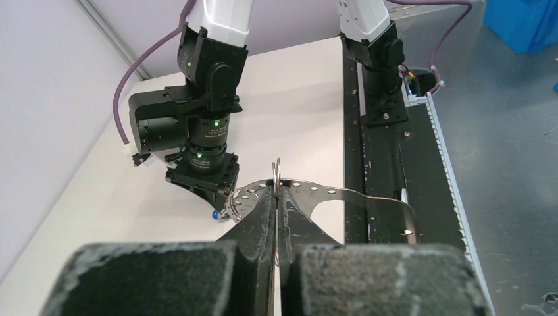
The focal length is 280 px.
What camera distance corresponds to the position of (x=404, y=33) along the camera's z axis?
661mm

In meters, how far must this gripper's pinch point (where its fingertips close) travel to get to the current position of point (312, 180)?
0.352

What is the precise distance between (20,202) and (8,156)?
10.5 centimetres

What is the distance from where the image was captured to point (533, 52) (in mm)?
508

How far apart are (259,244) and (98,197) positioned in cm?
72.0

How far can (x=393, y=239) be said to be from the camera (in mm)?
392

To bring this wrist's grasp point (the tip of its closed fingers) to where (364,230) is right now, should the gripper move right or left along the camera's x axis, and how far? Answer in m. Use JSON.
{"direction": "right", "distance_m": 0.126}

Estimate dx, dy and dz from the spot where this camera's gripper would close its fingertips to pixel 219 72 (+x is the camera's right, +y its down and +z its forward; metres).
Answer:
(-0.066, -0.114, 0.165)

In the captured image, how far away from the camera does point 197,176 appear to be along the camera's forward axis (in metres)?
0.411

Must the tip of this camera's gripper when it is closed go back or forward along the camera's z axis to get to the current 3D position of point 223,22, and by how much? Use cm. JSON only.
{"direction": "forward", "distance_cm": 15.3}

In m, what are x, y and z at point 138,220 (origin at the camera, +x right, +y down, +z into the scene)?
(-0.288, 0.126, 0.571)

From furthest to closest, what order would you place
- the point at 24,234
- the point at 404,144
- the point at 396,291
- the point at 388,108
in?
the point at 24,234 → the point at 388,108 → the point at 404,144 → the point at 396,291

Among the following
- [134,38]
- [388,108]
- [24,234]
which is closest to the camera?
[388,108]

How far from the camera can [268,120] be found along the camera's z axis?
632 mm

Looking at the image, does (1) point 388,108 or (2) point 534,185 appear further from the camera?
(1) point 388,108

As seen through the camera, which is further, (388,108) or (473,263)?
(388,108)

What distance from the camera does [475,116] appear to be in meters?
0.468

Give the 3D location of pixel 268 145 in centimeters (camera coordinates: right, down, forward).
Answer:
(-2.5, -2.7, 58.4)

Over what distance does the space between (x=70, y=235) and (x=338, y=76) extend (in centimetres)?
68.9

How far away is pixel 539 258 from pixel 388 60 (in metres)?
0.337

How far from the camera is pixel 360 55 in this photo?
48.3cm

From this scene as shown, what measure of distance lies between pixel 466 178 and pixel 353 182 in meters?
0.163

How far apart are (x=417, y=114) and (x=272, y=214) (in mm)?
480

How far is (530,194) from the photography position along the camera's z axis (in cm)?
37.0

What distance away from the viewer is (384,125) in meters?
0.513

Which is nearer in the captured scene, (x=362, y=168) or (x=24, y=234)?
(x=362, y=168)

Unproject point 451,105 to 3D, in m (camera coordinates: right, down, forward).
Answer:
(0.304, -0.096, 0.498)
